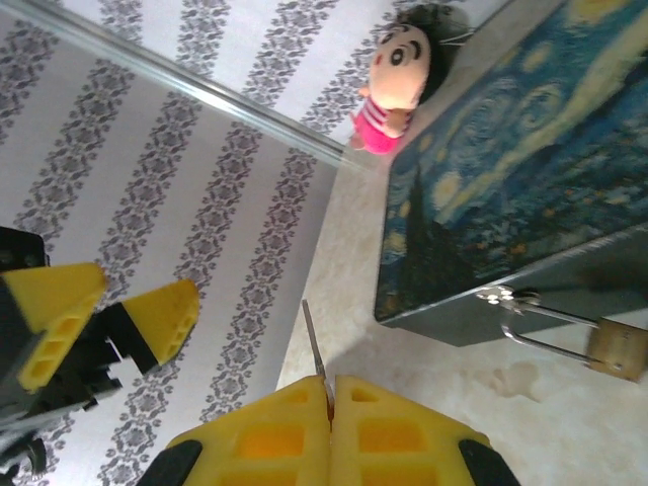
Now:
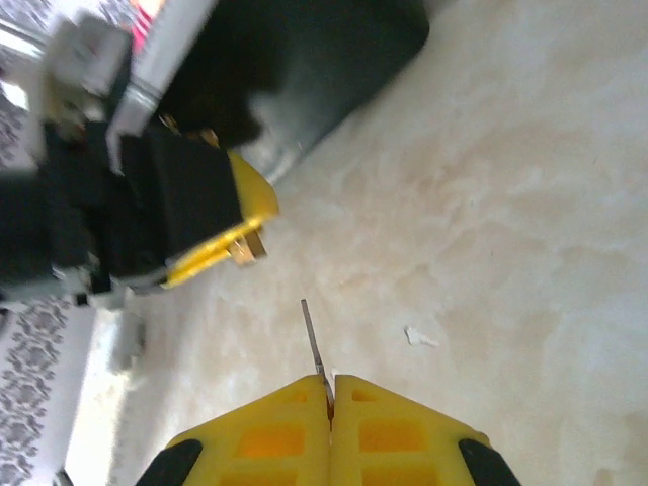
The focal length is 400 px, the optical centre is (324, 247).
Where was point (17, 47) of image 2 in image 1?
[251, 120]
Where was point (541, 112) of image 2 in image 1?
out of view
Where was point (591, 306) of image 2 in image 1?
out of view
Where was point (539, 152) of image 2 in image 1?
out of view
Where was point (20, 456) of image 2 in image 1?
hidden
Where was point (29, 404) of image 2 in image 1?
hidden
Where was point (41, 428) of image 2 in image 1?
hidden
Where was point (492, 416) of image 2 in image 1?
out of view
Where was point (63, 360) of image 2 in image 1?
[249, 394]
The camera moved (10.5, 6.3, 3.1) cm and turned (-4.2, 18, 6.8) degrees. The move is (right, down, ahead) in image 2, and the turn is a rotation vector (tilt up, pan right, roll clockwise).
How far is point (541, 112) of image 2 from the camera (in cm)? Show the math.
Match in image 1: out of view, so can't triangulate
Depth ~ 14.5 cm
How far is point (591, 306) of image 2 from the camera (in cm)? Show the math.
Match in image 1: out of view, so can't triangulate
Depth ~ 11.9 cm
